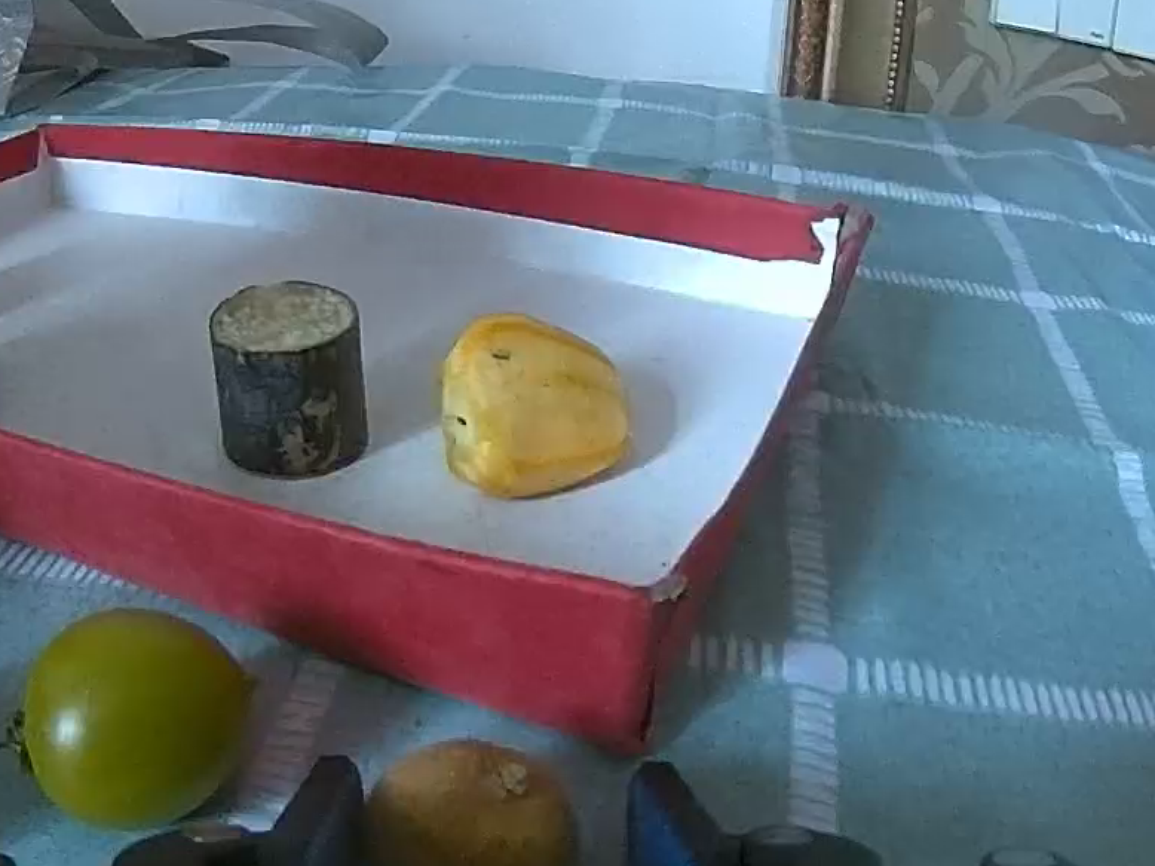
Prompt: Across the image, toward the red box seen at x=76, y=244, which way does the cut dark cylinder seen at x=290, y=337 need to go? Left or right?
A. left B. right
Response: A

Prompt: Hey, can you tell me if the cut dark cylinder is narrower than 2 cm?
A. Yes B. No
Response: B

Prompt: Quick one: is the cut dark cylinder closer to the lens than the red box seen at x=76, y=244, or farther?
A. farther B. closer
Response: B

